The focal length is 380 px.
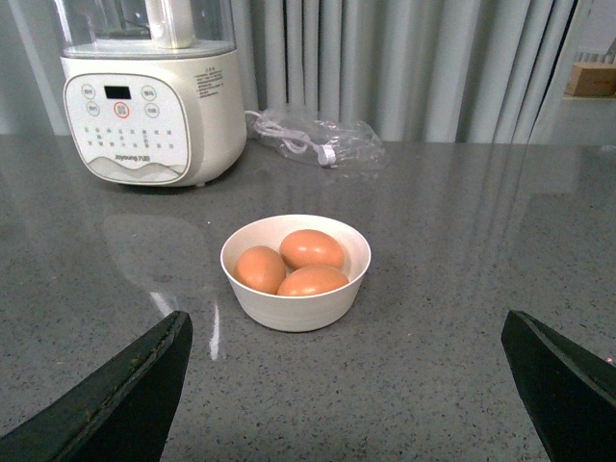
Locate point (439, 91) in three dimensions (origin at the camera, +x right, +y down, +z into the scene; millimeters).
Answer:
(231, -255, 676)

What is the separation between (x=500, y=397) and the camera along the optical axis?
0.792 feet

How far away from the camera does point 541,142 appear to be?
703mm

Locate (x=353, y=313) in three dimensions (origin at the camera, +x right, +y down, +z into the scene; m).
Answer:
(0.036, 0.062, 0.308)

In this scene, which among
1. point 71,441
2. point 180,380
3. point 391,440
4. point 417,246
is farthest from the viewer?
point 417,246

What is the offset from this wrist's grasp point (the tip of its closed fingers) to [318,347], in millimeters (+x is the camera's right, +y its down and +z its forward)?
(-1, 59, 177)

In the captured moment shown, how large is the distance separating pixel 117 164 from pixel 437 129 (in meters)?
0.542

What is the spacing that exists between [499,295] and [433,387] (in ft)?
0.410

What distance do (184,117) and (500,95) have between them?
21.32 inches

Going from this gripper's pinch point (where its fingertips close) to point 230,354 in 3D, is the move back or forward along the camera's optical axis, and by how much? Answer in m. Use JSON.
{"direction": "forward", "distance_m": 0.171}

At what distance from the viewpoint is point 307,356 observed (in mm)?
270

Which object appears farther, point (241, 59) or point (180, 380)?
point (241, 59)

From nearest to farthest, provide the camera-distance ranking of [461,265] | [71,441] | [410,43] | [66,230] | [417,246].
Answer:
[71,441]
[461,265]
[417,246]
[66,230]
[410,43]

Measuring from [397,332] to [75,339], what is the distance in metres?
0.241

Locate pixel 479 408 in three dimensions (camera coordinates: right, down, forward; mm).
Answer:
(106, 107, 235)

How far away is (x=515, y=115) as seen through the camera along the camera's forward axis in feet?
2.231

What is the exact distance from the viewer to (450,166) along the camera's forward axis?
23.58 inches

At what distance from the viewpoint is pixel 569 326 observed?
29.5 centimetres

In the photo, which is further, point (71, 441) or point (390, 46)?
point (390, 46)

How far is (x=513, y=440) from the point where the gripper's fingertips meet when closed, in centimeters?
18.5

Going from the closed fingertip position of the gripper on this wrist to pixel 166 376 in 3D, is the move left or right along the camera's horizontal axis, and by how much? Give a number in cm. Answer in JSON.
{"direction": "left", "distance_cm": 4.0}

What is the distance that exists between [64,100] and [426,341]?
46.2 centimetres

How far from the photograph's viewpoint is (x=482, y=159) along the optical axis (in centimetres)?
62.8

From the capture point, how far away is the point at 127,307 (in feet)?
1.031

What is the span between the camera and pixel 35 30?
2.145 feet

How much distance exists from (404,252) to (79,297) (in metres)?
0.300

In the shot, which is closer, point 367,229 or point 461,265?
point 461,265
